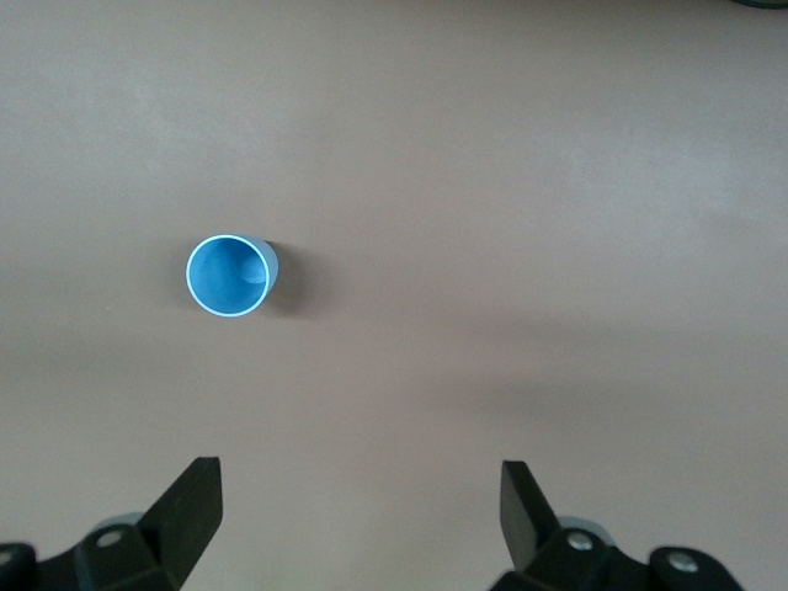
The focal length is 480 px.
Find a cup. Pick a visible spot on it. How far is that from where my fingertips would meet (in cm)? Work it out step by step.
Where the fingertips would meet: pixel (365, 470), depth: about 16.4 cm
Cup: pixel (229, 276), depth: about 52.9 cm
Forward = object depth - fingertip depth = 52.9 - 16.4 = 36.5 cm
Right of the fingertips: about -17.5 cm
Down from the fingertips: about -8.3 cm
Straight-line distance = sqrt(forward^2 + right^2 + down^2) = sqrt(36.5^2 + (-17.5)^2 + (-8.3)^2) = 41.3 cm
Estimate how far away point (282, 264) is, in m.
0.552
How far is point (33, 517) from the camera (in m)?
0.601
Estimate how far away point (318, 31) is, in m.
0.505
